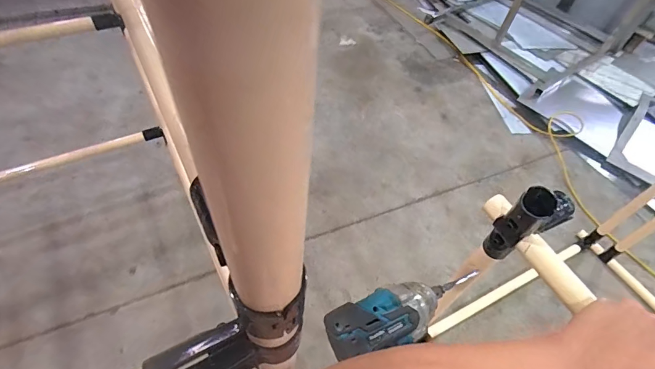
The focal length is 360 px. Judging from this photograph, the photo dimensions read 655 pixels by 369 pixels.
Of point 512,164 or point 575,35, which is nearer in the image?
point 512,164

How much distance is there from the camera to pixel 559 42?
73.33 inches

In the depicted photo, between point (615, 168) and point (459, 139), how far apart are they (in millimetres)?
602

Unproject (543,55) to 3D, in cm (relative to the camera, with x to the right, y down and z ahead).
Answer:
(105.0, -62.4, 175.1)

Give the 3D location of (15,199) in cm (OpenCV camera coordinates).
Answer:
(-96.4, 4.5, 111.3)

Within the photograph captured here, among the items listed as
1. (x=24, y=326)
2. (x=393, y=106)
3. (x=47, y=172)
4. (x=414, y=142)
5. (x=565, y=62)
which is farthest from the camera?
(x=565, y=62)

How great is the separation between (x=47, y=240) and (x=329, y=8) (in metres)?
1.64

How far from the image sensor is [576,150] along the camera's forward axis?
56.82 inches

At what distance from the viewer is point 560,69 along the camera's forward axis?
170.1cm

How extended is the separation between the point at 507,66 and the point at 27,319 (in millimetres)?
2015

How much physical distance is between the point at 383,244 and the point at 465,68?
3.404ft

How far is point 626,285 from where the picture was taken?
1108 millimetres

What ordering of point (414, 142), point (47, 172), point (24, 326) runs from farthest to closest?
point (414, 142), point (47, 172), point (24, 326)

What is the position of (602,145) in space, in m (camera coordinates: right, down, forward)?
(1.102, -0.157, 1.443)

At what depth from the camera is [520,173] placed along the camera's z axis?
4.551 ft

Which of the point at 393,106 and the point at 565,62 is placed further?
the point at 565,62

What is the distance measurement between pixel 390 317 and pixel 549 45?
200.9cm

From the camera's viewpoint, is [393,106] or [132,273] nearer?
[132,273]

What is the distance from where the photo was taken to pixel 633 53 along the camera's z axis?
1885mm

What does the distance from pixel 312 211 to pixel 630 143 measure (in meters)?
1.35

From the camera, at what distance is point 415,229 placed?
1201 millimetres

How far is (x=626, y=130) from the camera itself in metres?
1.49

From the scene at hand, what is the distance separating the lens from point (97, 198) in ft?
3.69
